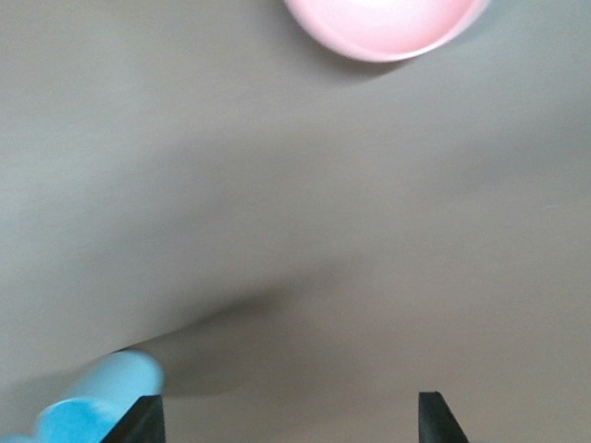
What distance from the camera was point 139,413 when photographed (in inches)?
5.27

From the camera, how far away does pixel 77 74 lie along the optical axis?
34.0 cm

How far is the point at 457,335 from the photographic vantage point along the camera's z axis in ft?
1.267

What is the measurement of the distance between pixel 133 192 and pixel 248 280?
120 millimetres

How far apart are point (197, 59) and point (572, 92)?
0.286 meters

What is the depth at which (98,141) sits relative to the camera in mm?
353

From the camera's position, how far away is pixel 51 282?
390 mm

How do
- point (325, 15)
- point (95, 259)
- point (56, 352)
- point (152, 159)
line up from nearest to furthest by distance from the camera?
point (325, 15)
point (152, 159)
point (95, 259)
point (56, 352)

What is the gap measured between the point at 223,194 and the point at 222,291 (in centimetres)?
8.8

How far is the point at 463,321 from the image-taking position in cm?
38.2

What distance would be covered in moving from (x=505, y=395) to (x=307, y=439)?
0.662 feet

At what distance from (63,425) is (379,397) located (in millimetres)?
275

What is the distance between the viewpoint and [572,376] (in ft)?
1.286

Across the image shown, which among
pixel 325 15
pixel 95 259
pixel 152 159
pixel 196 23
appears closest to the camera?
pixel 325 15

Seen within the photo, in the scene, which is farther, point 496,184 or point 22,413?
point 22,413

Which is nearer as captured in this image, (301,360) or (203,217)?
(203,217)

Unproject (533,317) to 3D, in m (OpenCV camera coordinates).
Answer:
(0.217, 0.088, 0.376)

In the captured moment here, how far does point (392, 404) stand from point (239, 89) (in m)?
0.322

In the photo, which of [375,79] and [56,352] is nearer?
[375,79]

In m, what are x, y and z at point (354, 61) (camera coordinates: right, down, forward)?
(0.044, -0.119, 0.325)

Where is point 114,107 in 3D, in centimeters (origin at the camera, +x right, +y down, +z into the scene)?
(-13.9, -8.8, 34.5)

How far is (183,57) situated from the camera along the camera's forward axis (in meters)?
0.332

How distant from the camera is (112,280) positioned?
387mm
